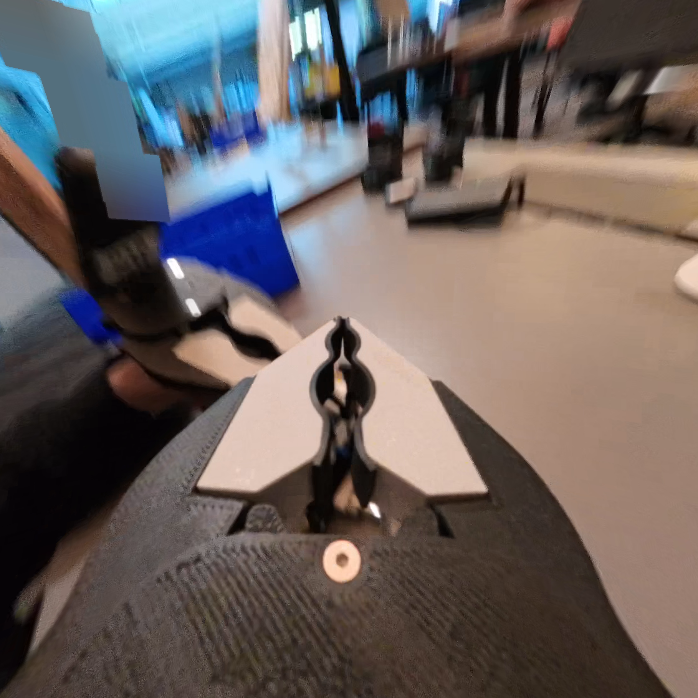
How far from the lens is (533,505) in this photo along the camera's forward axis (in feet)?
0.206

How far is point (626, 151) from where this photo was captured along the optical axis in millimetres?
429

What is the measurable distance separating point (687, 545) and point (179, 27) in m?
7.094

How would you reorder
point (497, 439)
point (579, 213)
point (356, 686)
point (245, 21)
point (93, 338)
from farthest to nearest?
1. point (245, 21)
2. point (93, 338)
3. point (579, 213)
4. point (497, 439)
5. point (356, 686)

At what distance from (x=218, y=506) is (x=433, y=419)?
54 mm

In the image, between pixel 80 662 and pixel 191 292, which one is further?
pixel 191 292

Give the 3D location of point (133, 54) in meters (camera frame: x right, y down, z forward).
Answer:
(-3.248, -4.398, 4.574)

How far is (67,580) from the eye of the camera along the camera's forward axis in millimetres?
221

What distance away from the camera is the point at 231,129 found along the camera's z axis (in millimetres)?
1545

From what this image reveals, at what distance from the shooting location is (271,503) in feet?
0.210

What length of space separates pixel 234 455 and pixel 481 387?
209 mm

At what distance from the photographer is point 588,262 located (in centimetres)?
30.0

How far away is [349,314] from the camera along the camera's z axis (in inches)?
13.95

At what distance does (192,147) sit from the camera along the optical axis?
6.525 feet

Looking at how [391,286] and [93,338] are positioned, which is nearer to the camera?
[391,286]

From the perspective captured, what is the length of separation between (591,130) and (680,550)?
313.6cm

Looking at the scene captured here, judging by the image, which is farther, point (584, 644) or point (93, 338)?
point (93, 338)

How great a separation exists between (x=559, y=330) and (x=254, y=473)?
27.0 cm

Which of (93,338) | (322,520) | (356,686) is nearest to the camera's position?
(356,686)

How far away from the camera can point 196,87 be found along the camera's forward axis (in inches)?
194.16

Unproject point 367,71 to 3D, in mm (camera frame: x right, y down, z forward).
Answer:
(136, -2174, 2432)

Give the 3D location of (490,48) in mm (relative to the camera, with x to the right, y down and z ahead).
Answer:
(693, -1471, 1534)

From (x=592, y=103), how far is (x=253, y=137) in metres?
2.578
